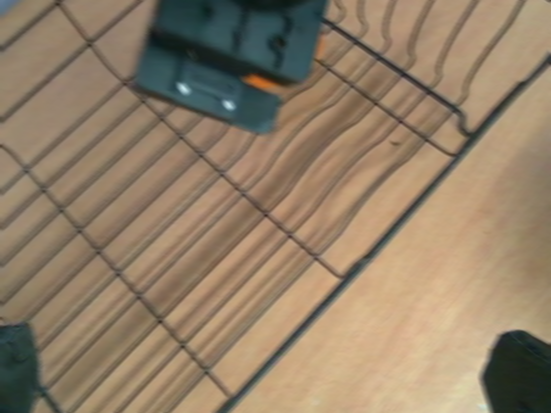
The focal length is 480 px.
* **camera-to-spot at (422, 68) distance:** 17.0 inches.
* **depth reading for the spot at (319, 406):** 14.1 inches.
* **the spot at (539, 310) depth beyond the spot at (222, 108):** 6.4 inches.
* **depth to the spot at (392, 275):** 15.0 inches.
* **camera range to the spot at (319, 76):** 17.2 inches.
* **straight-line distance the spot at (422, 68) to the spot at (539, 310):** 8.8 inches.
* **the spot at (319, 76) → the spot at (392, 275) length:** 7.5 inches.
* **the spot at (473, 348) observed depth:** 14.2 inches.
